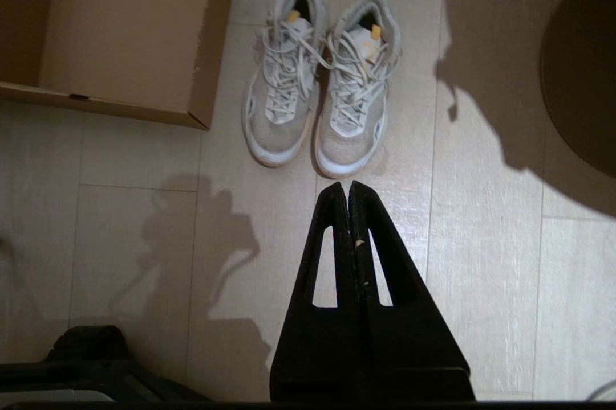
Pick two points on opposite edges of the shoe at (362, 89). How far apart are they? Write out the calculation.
Real span ≈ 9.6 cm
Edge pixels: (328, 85), (386, 92)
Apparent span = √((386 - 328)² + (92 - 85)²) = 58 px
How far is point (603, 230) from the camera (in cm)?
65.9
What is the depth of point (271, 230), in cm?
64.1
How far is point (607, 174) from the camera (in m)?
0.658
